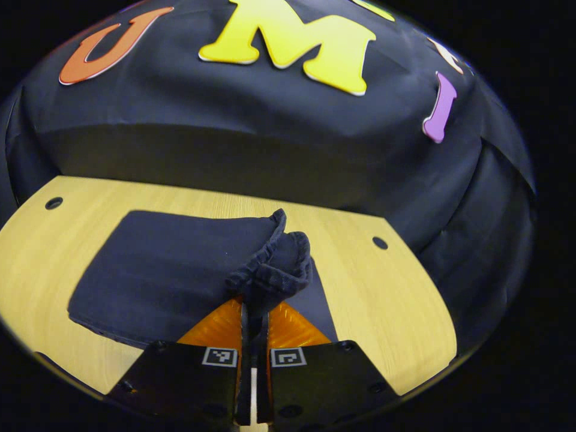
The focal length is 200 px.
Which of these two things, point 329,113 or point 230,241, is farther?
point 329,113

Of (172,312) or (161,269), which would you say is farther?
(161,269)

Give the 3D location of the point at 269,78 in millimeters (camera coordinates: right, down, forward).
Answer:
(-22, -282, 264)

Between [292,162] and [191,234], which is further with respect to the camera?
[292,162]

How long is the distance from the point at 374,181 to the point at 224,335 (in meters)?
0.49

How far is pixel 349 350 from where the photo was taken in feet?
0.21

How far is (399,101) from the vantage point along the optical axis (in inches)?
11.84

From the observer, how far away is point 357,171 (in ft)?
1.41

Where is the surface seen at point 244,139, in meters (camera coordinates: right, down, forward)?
(-0.081, -0.171, 0.342)

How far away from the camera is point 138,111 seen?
9.64 inches

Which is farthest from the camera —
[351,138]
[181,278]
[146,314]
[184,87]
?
[351,138]

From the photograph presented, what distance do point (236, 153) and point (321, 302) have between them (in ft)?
1.10

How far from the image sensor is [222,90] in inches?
10.38

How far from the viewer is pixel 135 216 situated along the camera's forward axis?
0.24 m

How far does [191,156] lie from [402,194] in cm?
57.9

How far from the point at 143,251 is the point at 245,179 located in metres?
0.27

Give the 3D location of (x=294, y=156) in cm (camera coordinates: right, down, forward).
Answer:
(1.6, -13.9, 38.0)

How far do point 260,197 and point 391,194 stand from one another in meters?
0.37

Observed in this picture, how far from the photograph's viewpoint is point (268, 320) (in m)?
0.11

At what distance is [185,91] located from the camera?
0.807 ft

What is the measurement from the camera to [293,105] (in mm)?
306

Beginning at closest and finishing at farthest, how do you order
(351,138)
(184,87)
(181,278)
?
(181,278) < (184,87) < (351,138)

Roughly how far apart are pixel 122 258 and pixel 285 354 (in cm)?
22.8
